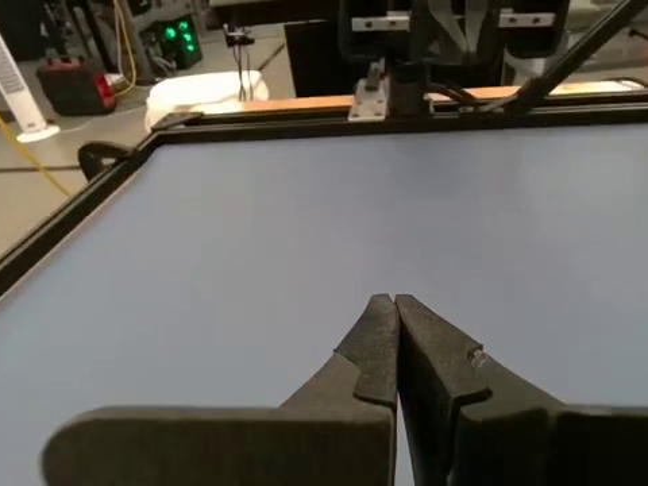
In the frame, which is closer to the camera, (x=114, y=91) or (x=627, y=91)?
(x=627, y=91)

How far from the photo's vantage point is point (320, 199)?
48.2 cm

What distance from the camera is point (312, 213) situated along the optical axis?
1.502 ft

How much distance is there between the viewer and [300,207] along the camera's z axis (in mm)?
474

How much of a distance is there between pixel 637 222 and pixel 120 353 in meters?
0.449

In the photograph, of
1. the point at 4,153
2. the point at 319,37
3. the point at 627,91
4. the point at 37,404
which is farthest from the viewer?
the point at 4,153

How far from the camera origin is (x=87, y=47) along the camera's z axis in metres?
4.070

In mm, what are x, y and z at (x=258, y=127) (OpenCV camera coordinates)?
(-92, -164, 633)

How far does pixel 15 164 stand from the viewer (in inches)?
118.23

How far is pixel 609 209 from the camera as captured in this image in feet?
1.301

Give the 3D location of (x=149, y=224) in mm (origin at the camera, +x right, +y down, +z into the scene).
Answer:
(-187, -20, 485)

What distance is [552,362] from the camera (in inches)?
10.71

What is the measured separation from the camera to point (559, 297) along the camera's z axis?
317mm

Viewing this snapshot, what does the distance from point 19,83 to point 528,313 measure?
4160mm

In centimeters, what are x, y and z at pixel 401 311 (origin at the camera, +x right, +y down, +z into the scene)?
(1.7, 1.5, 9.3)

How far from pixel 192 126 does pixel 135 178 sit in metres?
0.149

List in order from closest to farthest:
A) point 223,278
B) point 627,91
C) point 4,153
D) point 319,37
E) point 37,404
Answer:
1. point 37,404
2. point 223,278
3. point 627,91
4. point 319,37
5. point 4,153

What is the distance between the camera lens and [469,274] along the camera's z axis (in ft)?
1.154

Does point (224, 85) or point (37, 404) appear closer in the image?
point (37, 404)

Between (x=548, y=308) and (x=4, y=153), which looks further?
(x=4, y=153)

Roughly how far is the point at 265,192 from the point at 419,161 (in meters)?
0.188

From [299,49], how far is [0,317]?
1291 mm

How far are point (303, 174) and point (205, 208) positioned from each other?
4.73 inches
